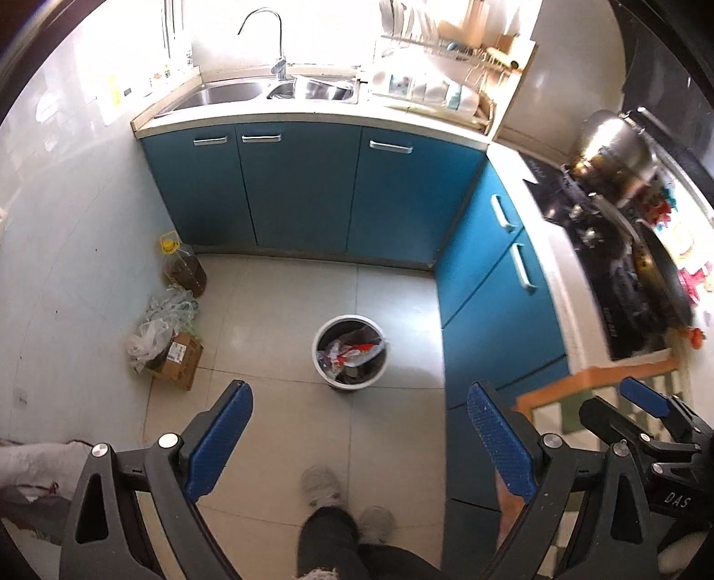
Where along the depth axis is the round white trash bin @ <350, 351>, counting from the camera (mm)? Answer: 878 millimeters
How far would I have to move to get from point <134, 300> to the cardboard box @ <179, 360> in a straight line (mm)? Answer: 291 millimeters
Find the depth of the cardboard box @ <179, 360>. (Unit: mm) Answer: 833 millimeters
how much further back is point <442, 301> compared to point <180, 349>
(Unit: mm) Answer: 296 millimeters
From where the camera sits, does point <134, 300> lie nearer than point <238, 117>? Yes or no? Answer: No
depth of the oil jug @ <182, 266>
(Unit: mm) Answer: 978 millimeters
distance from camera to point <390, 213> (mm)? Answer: 1009 millimeters
